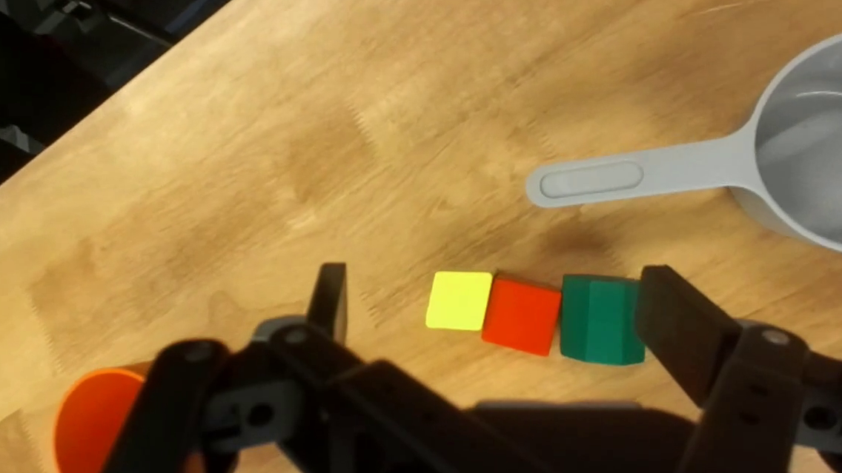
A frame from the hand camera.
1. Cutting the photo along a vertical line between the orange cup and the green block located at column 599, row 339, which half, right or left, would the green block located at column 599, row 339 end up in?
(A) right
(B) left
(A) right
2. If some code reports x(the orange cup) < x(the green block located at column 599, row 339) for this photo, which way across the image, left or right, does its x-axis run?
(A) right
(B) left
(A) right
